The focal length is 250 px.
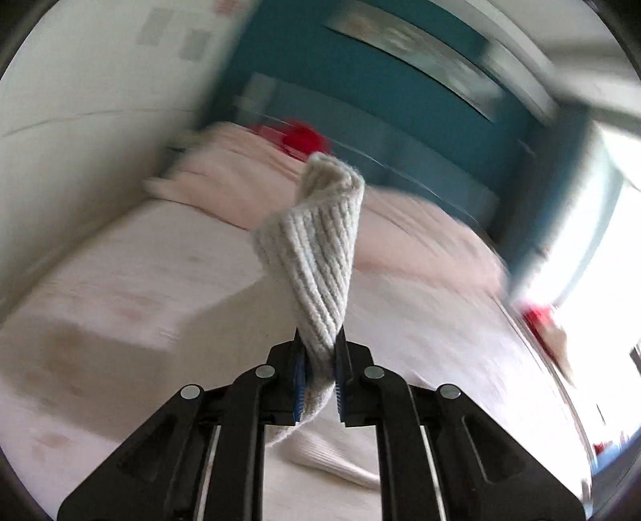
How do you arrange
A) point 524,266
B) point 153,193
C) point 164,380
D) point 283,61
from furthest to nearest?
1. point 524,266
2. point 283,61
3. point 153,193
4. point 164,380

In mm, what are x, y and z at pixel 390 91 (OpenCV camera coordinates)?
(492, -1186, 1367)

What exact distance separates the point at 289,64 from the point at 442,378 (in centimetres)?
186.1

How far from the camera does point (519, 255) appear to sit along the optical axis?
1516 mm

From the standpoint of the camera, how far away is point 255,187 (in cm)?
69.4

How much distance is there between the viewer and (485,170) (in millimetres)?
1587

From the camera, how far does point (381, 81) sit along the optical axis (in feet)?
4.389

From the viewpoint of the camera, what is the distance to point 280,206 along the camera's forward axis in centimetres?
69.7

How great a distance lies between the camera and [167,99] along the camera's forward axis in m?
0.977

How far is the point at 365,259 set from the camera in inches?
30.92

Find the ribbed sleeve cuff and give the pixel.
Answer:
[316,257]

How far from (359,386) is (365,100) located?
1767 millimetres

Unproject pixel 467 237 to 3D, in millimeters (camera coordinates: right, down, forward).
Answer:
(761, -129, 1112)

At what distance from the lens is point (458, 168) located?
1.535 m

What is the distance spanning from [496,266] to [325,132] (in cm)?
129.6

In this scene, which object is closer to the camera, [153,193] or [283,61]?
[153,193]

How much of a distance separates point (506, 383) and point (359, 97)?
1.734m

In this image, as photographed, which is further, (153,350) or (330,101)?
(330,101)
